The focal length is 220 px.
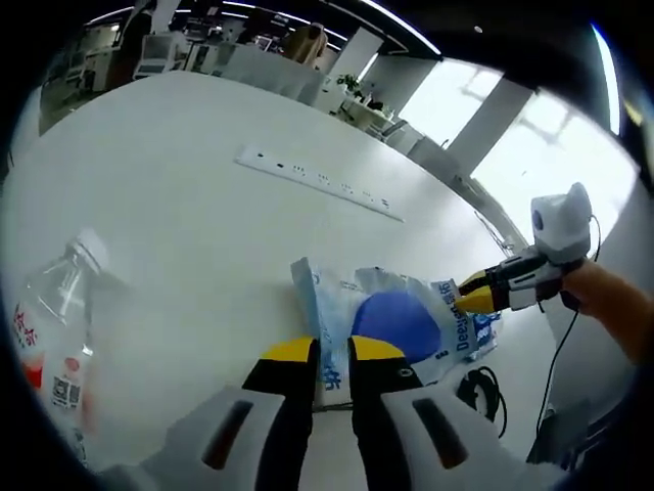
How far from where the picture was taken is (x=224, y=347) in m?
0.112

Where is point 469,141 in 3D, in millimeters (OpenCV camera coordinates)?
(1843, -1369, 2229)

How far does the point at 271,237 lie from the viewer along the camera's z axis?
194 mm

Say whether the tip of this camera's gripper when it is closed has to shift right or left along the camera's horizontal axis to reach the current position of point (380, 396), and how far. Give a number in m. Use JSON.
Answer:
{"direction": "right", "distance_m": 0.019}

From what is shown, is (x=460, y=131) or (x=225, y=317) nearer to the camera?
(x=225, y=317)

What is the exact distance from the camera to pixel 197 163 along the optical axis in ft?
0.673

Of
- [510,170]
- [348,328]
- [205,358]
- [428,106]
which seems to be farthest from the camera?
[428,106]

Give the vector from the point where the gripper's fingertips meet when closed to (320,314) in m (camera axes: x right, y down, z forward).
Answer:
(-0.006, -0.002, 0.018)

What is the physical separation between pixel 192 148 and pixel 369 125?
3354 millimetres

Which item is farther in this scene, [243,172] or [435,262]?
[435,262]

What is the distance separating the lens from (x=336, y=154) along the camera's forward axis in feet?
1.427

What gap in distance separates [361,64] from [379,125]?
2888mm

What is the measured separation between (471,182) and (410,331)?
107.00 inches

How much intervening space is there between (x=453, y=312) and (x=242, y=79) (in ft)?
3.304

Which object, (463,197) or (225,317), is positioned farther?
(463,197)

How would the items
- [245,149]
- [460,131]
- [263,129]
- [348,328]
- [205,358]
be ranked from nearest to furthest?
[205,358] → [348,328] → [245,149] → [263,129] → [460,131]

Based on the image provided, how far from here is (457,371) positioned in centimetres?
19.1

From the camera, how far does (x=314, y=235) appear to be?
22.6cm

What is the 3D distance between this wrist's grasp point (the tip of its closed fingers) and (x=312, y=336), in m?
0.019

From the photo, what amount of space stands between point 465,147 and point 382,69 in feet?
13.194

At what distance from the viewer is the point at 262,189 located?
0.233 m

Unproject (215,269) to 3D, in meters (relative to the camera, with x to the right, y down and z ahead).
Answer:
(-0.088, 0.020, 0.143)

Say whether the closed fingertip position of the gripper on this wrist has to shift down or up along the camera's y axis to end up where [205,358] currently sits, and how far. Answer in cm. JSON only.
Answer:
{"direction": "down", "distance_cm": 1.9}

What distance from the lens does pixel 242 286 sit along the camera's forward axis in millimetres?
147

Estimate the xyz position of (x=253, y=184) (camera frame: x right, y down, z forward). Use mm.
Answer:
(-92, -68, 232)

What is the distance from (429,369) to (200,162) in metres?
0.336

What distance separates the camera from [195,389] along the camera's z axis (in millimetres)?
84
